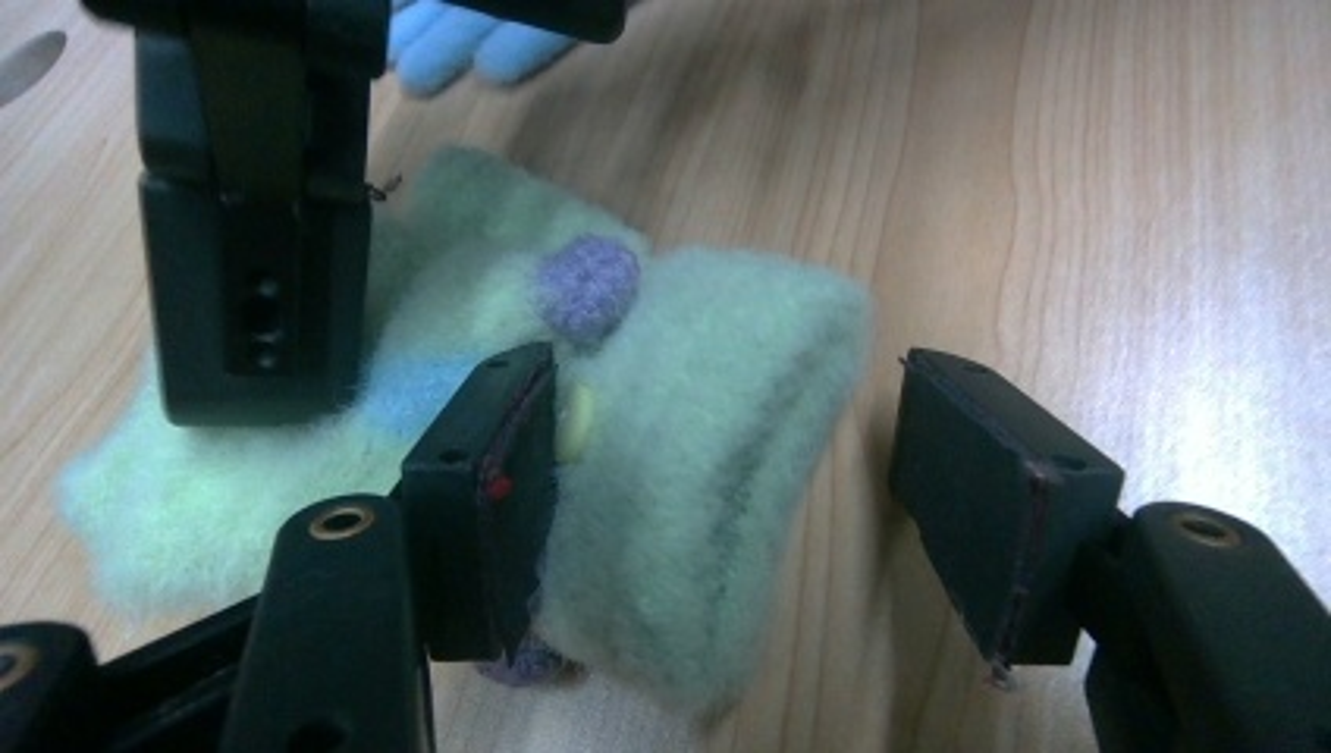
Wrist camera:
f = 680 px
With x increasing rightward, is the step dx from the light blue glove to the image centre positive?
yes

Would the light blue glove be cut away before the middle if you cropped the photo bit by bit from its right side?
no

